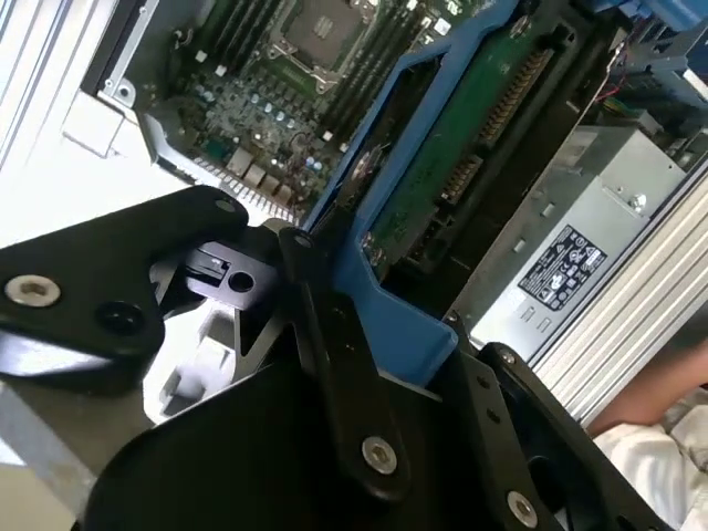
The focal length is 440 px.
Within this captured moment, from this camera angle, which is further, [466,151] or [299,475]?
[466,151]

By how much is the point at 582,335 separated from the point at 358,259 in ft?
1.10

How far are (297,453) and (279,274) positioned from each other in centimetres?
4.8

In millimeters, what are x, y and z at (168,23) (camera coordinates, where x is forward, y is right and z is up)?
(339, -144, 187)

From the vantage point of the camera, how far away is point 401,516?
0.220ft

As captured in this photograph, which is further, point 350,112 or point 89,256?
point 350,112

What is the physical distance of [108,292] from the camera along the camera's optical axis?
72 mm

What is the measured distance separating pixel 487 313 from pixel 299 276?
30.2cm

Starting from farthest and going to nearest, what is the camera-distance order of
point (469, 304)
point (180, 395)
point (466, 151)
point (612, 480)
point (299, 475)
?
1. point (180, 395)
2. point (469, 304)
3. point (466, 151)
4. point (612, 480)
5. point (299, 475)

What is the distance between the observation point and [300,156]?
0.45 meters

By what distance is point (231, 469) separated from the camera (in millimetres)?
62

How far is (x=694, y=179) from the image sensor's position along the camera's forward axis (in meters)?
0.35

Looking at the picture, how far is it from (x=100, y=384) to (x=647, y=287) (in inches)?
16.77

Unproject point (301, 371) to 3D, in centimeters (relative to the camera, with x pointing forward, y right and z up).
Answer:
(8.5, -1.0, -2.1)

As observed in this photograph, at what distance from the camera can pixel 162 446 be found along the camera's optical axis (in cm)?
6.0

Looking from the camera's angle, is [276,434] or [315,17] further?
[315,17]

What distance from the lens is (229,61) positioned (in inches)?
16.63

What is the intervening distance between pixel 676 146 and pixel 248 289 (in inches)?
16.32

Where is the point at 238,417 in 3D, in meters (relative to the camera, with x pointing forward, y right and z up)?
(0.070, -0.018, -0.025)

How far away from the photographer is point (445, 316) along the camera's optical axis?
12.3 cm

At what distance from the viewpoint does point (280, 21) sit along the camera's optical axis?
0.42 m

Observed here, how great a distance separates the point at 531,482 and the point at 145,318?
73mm

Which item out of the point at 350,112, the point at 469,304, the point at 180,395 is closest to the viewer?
the point at 469,304
